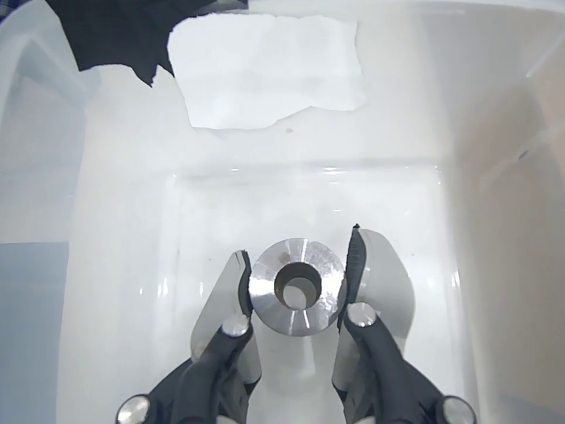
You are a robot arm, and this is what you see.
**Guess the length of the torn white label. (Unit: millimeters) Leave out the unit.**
70

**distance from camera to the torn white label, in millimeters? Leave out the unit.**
106

